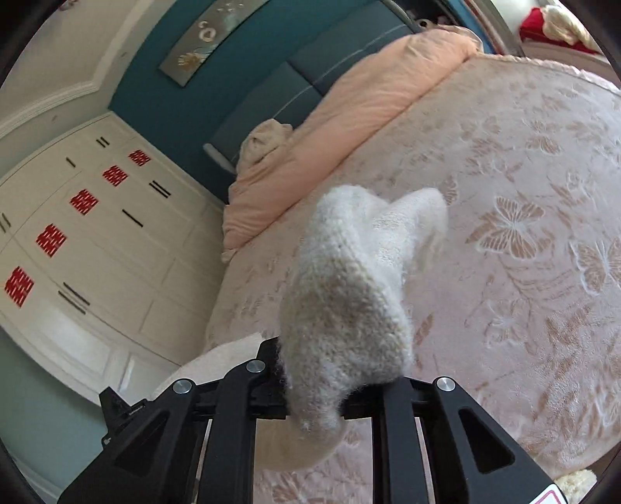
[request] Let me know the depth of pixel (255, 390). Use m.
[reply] 0.068m
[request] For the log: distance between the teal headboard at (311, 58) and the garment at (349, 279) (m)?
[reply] 1.837m
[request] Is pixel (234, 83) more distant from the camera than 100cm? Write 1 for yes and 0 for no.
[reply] 1
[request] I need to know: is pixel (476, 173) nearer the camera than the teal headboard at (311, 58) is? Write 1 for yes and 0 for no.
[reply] 1
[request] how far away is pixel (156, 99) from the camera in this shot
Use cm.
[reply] 143.1cm
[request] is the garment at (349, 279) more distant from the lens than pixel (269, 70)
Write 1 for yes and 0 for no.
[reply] 0
